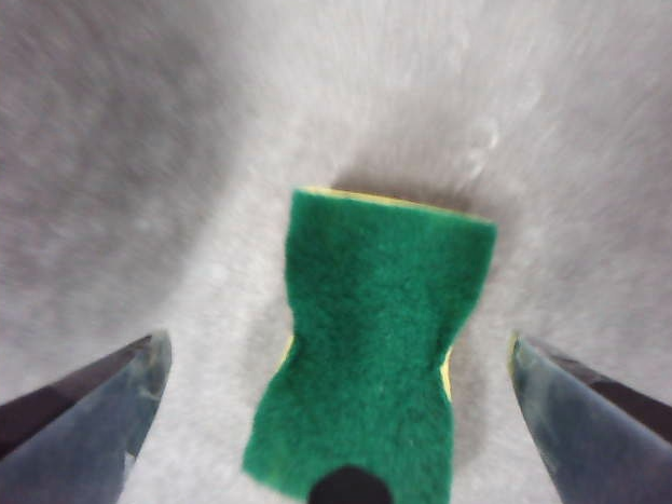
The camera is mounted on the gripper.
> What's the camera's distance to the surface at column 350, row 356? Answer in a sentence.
Looking through the camera, the surface at column 350, row 356 is about 154 mm away.
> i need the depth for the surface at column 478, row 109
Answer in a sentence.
The distance between the lens and the surface at column 478, row 109 is 182 mm.
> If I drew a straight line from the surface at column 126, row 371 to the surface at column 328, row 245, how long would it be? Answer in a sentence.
The surface at column 328, row 245 lies at a distance from the surface at column 126, row 371 of about 78 mm.
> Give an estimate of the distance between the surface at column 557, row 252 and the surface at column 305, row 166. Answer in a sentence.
The surface at column 557, row 252 and the surface at column 305, row 166 are 99 mm apart.
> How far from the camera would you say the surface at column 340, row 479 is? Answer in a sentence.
In this image, the depth of the surface at column 340, row 479 is roughly 142 mm.
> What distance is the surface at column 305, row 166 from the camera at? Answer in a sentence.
The camera's distance to the surface at column 305, row 166 comes out to 192 mm.
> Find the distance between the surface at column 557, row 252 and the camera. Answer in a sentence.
The surface at column 557, row 252 is at a depth of 176 mm.
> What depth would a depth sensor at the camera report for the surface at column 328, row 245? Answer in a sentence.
In this image, the depth of the surface at column 328, row 245 is roughly 155 mm.
